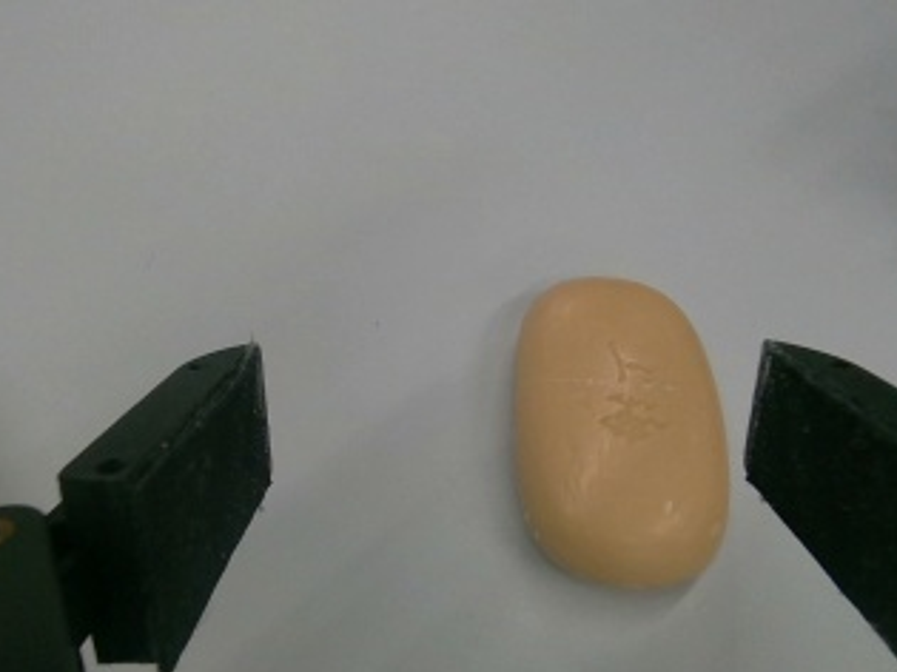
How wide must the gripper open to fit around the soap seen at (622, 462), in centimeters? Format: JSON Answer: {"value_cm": 5.4}
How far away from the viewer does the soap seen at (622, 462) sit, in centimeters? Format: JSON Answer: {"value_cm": 15.6}
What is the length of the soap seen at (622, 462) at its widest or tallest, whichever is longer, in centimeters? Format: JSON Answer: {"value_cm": 8.8}
